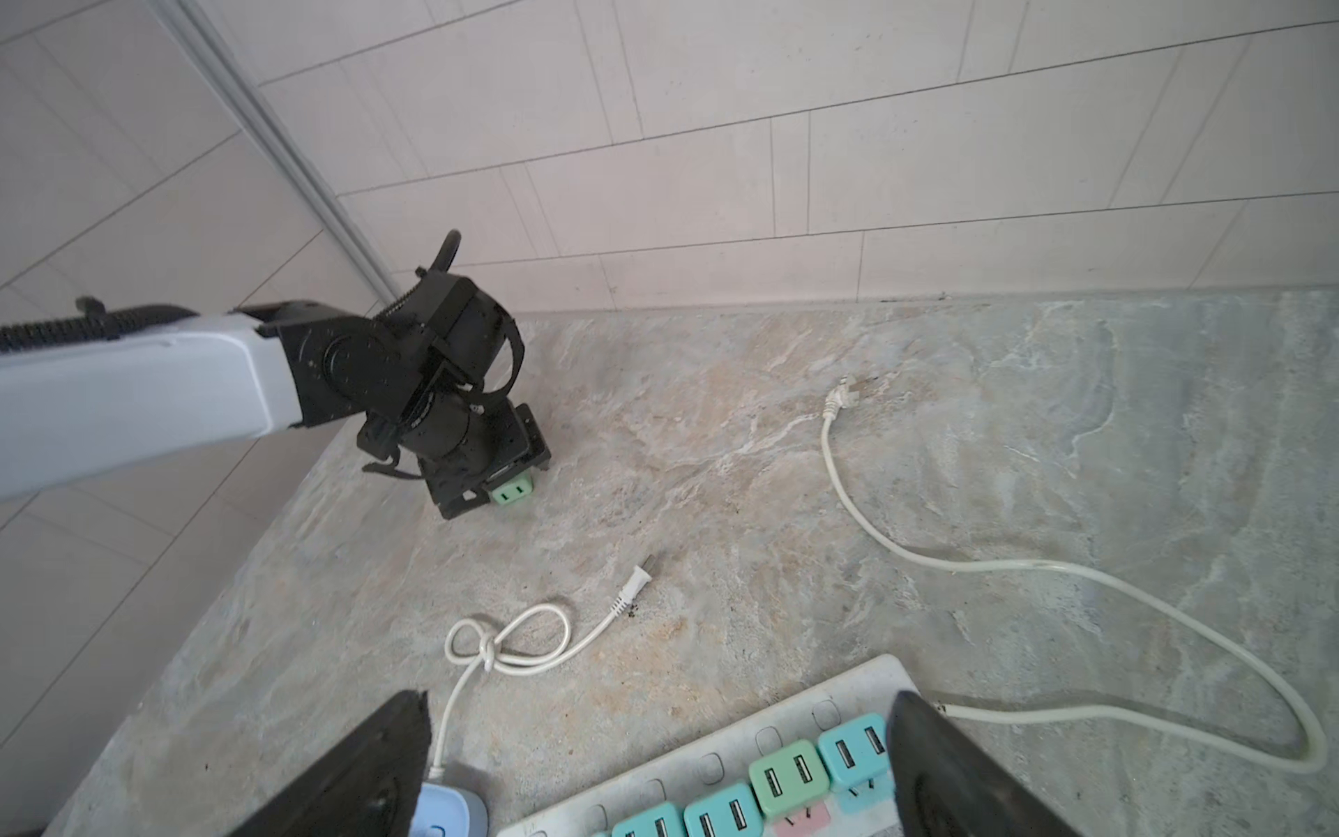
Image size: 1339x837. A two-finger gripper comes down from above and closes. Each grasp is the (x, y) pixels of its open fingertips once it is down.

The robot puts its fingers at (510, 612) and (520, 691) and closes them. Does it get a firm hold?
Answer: Yes

